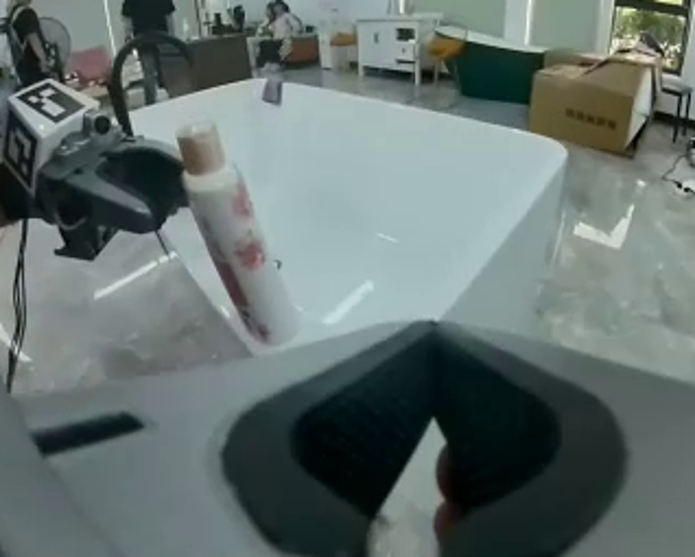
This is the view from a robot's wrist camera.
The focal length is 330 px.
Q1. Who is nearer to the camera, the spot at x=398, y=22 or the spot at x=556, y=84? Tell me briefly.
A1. The spot at x=556, y=84.

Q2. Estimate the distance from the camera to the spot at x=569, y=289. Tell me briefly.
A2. Looks like 3.1ft.

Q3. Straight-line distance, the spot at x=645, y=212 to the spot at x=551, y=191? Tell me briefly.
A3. 3.6ft

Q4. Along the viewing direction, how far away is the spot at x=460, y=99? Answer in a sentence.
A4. It's roughly 8.5ft from the lens.

